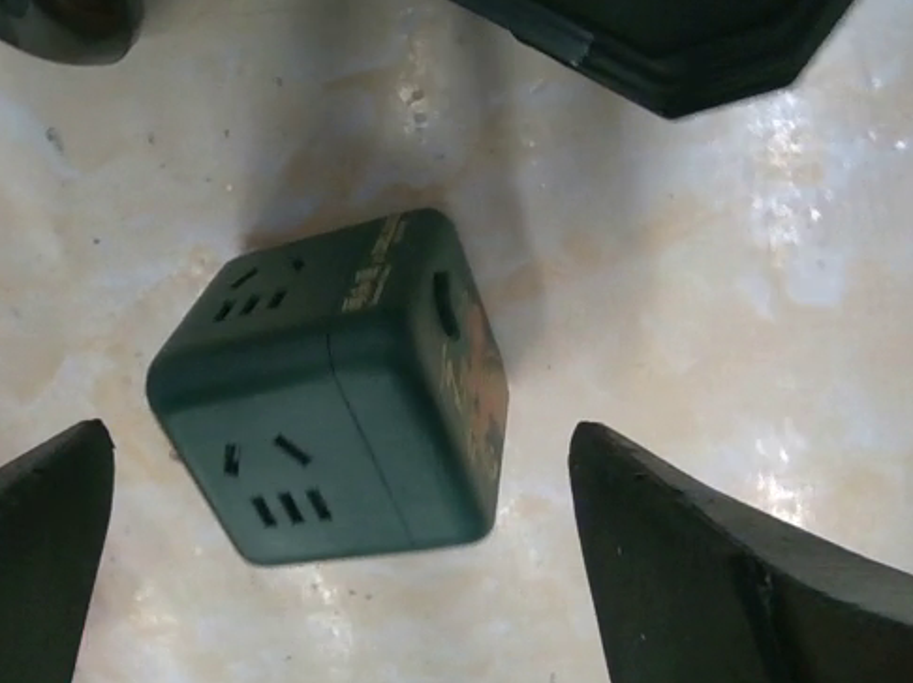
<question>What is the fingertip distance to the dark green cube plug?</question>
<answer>About 1.0 cm.</answer>
